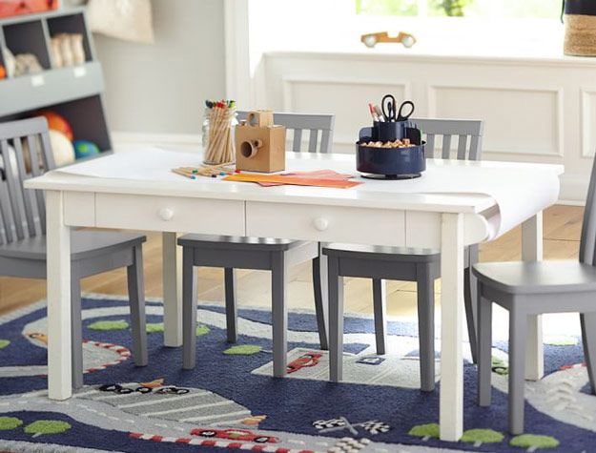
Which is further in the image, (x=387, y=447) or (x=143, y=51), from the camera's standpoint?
(x=143, y=51)

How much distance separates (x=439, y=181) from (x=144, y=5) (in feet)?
16.2

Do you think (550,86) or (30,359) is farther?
(550,86)

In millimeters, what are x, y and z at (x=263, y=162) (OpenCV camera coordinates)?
(-102, -191, 4737)

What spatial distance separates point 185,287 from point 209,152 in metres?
0.45

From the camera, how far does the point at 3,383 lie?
5001 mm

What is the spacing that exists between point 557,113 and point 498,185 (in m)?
4.09

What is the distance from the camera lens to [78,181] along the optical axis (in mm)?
4599

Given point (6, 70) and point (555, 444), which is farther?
point (6, 70)

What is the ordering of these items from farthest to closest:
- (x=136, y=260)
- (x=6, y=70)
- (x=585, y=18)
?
1. (x=6, y=70)
2. (x=585, y=18)
3. (x=136, y=260)

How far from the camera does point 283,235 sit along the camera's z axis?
14.2 feet

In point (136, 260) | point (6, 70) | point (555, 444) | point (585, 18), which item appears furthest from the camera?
point (6, 70)

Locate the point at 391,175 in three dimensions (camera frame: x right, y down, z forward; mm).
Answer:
(266, -147, 4521)

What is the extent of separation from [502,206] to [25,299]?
283cm

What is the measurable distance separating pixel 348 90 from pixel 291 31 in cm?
55

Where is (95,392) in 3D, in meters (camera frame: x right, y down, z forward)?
(-0.62, 0.51, 4.85)

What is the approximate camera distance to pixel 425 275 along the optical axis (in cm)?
470

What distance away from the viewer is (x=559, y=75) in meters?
8.34

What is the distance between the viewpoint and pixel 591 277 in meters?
4.34

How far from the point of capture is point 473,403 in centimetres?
455

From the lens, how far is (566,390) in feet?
15.4

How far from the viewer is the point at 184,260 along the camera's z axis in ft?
16.7

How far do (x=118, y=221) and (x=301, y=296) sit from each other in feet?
6.36
